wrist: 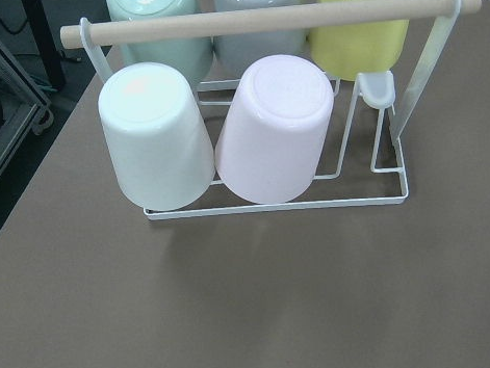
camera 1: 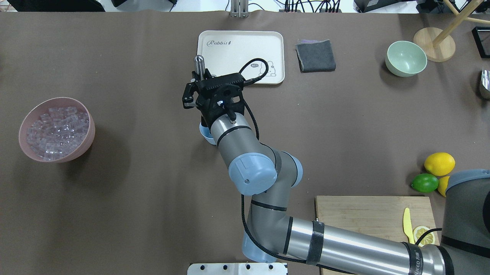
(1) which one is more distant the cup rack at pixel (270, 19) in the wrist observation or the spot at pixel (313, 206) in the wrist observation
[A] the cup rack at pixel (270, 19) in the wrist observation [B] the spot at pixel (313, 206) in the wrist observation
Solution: [B] the spot at pixel (313, 206) in the wrist observation
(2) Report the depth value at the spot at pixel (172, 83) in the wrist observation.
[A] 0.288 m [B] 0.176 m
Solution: [A] 0.288 m
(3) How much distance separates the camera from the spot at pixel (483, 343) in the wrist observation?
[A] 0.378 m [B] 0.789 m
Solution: [A] 0.378 m
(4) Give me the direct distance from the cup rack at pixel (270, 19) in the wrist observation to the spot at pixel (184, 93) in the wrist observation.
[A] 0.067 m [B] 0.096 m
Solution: [A] 0.067 m
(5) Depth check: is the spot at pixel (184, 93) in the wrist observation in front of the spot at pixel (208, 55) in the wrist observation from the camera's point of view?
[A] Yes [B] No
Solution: [A] Yes
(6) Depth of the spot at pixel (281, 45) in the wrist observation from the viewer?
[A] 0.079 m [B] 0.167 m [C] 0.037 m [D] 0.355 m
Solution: [D] 0.355 m
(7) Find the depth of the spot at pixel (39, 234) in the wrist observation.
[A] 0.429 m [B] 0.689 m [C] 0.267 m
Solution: [A] 0.429 m
